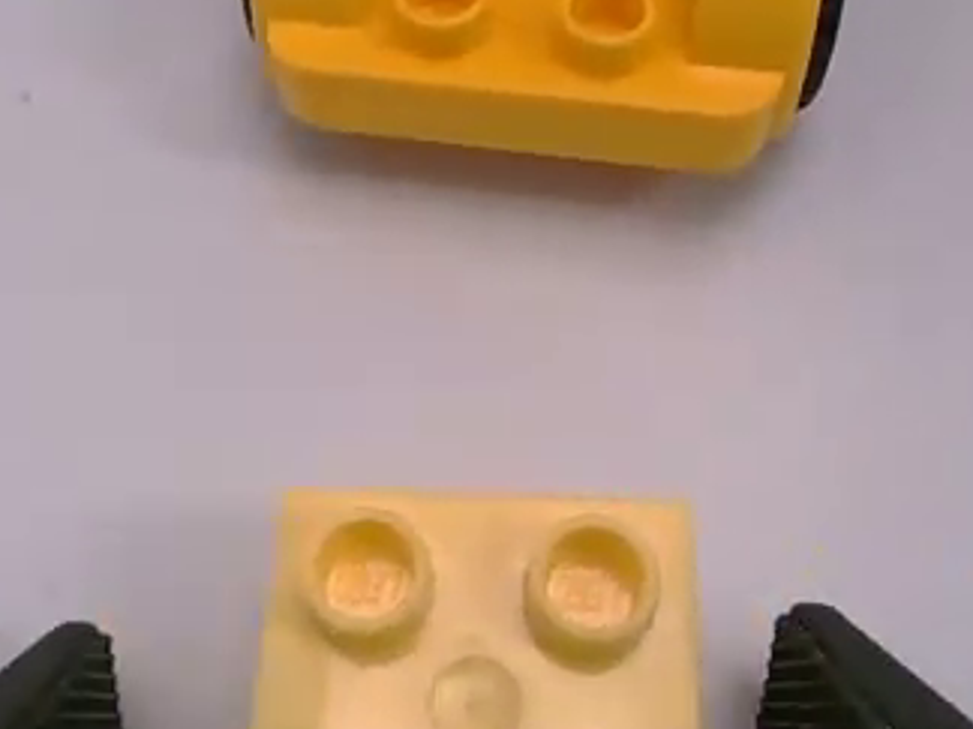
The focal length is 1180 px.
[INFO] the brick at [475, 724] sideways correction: 0.2 cm right
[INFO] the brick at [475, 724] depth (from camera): 8.2 cm
